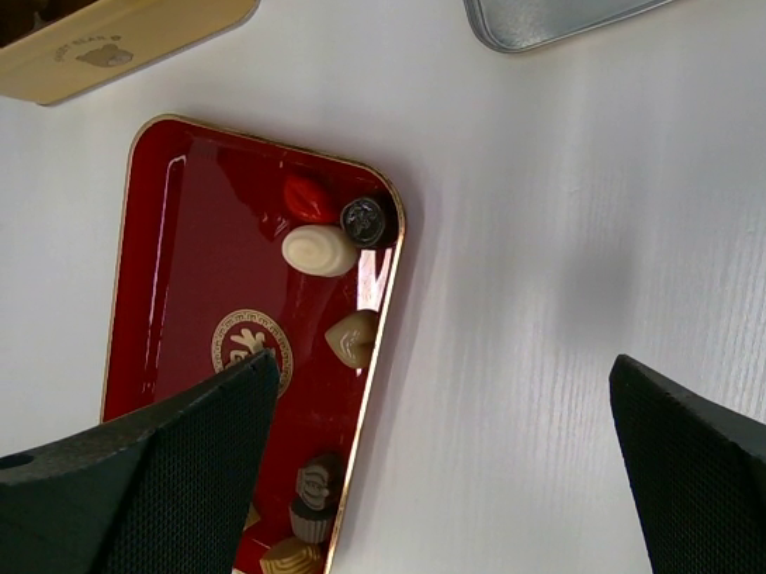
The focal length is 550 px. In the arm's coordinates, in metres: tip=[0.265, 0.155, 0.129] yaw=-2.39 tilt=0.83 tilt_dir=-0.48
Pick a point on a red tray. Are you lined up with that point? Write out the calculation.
Red tray: at (207, 220)
Spot straight below the gripper: (530, 316)
Gap right in the image ≈ -0.181 m
Gap up in the image ≈ 0.046 m
Image right, in the arm's axes = (cos(yaw), sin(yaw)) = (cos(-2.39), sin(-2.39)) = (-0.731, -0.683)
Image up, in the arm's axes = (-sin(yaw), cos(yaw)) = (0.683, -0.731)
Move = gap right × image right + gap up × image up = -0.181 × (-0.731, -0.683) + 0.046 × (0.683, -0.731) = (0.164, 0.090) m
Goal = tip + move = (0.265, 0.155) + (0.164, 0.090) = (0.429, 0.245) m
Length of the move = √(0.164² + 0.090²) = 0.187 m
Lined up (within 0.02 m)? 0.187 ≥ 0.02, so no
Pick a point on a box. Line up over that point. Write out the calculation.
Box: at (183, 4)
Spot straight below the gripper: (530, 316)
Gap right in the image ≈ -0.148 m
Gap up in the image ≈ 0.139 m
Image right, in the arm's axes = (cos(yaw), sin(yaw)) = (cos(-2.39), sin(-2.39)) = (-0.731, -0.683)
Image up, in the arm's axes = (-sin(yaw), cos(yaw)) = (0.683, -0.731)
Move = gap right × image right + gap up × image up = -0.148 × (-0.731, -0.683) + 0.139 × (0.683, -0.731) = (0.203, -0.001) m
Goal = tip + move = (0.265, 0.155) + (0.203, -0.001) = (0.468, 0.154) m
Length of the move = √(0.203² + (-0.001)²) = 0.203 m
Lined up already (within 0.02 m)? 0.203 ≥ 0.02, so no
